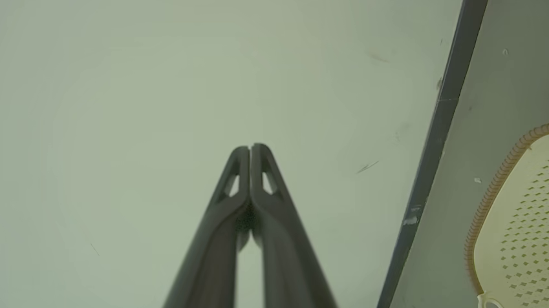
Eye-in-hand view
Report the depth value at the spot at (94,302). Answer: Around 70 centimeters.
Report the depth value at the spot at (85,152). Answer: Around 53 centimeters.
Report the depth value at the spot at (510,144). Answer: Around 54 centimeters.
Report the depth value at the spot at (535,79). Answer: Around 48 centimeters.
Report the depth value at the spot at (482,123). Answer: Around 59 centimeters.
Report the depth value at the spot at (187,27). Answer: Around 47 centimeters.
